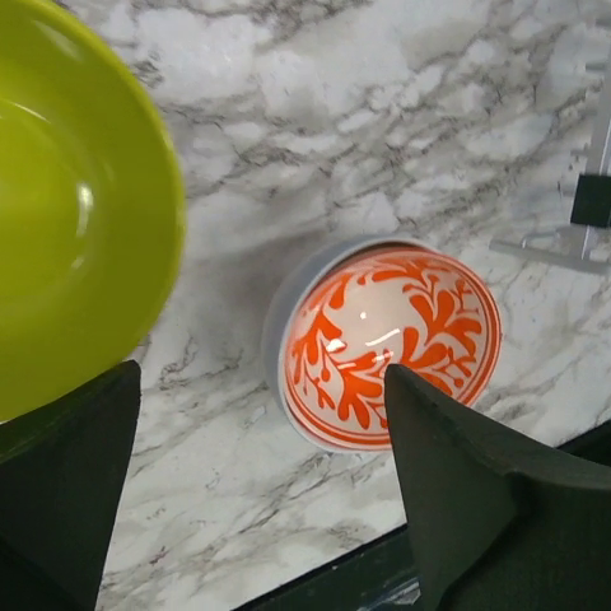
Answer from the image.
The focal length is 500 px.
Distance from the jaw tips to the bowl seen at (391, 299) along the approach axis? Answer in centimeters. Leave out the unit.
11
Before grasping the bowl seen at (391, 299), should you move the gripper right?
yep
